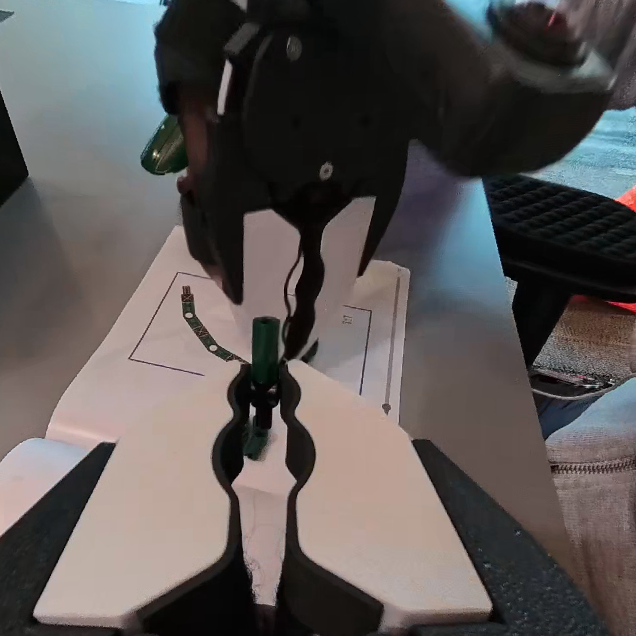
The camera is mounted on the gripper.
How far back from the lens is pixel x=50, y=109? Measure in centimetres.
46.0 centimetres
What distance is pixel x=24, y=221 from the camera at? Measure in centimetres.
33.3 centimetres
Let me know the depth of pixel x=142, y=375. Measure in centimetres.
24.8 centimetres
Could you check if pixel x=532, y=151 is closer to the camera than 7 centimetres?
No
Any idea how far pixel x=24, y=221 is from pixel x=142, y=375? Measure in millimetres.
178 millimetres
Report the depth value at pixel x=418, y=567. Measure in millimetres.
66 millimetres
